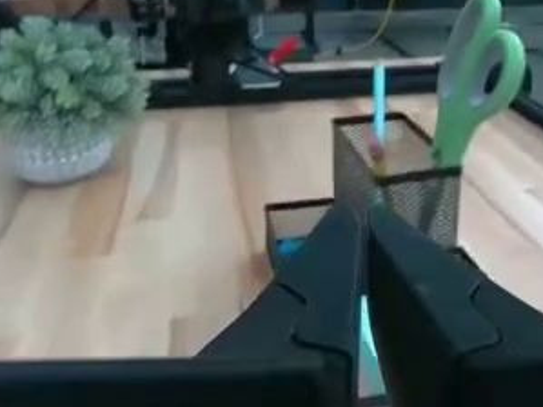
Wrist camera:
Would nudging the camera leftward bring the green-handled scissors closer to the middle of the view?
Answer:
no
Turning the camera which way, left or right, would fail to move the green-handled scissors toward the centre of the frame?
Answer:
left
